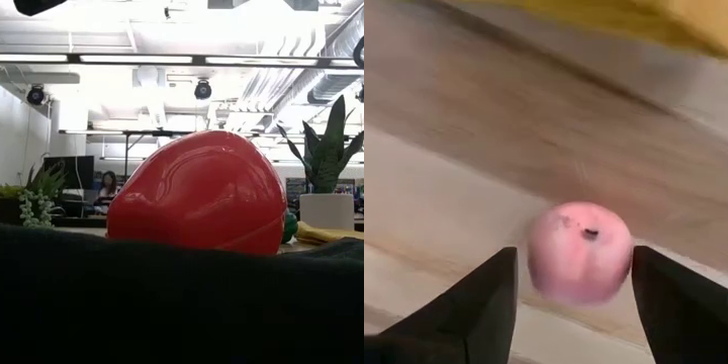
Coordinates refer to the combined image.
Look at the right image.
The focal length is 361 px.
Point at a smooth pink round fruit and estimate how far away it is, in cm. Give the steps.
Pixel: (580, 254)
Opposite edges: (528, 253), (632, 253)
Size in pixels = 632 − 528 = 104 px
True size ≈ 2.9 cm
Distance = focal length × true size ÷ size in pixels = 361 × 2.9 ÷ 104 = 10.1 cm
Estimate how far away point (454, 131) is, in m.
0.107
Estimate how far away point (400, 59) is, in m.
0.097
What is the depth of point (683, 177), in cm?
10.9
